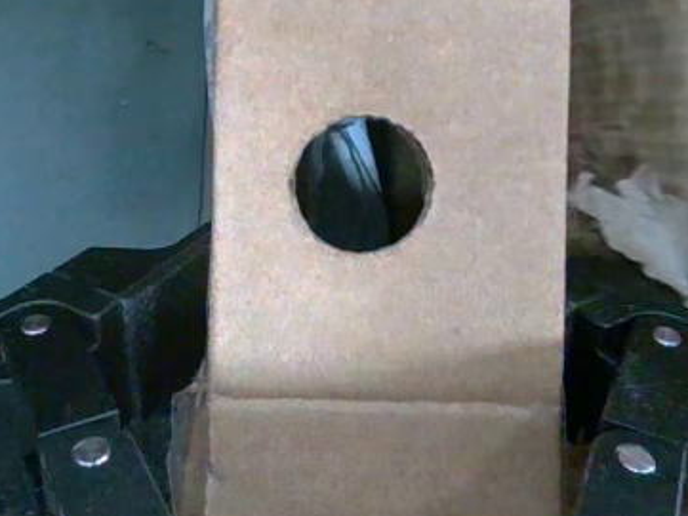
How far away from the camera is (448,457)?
0.119 meters

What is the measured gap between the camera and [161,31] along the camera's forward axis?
300 mm

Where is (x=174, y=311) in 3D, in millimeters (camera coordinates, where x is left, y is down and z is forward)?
(26, 8, 125)

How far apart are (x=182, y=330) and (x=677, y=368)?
7.0 centimetres

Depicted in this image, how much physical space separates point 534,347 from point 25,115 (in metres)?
0.236

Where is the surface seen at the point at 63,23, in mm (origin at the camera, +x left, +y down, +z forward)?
(103, -86, 292)

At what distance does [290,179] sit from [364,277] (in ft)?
0.055

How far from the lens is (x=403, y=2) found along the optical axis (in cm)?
11.2

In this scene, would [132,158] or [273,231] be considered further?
[132,158]

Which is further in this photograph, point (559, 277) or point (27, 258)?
point (27, 258)

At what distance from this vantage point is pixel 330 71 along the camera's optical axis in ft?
0.368

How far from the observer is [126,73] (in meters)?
0.301

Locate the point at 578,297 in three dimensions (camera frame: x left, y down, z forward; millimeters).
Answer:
(-35, 6, 128)

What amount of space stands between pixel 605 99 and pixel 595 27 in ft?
0.051

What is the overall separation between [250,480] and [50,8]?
231 millimetres

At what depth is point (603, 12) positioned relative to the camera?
168mm

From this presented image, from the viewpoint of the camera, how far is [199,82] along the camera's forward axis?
0.308 metres

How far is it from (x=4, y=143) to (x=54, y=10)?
0.171ft

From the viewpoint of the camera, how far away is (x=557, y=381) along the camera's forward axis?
120mm

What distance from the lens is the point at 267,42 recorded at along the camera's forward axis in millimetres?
111
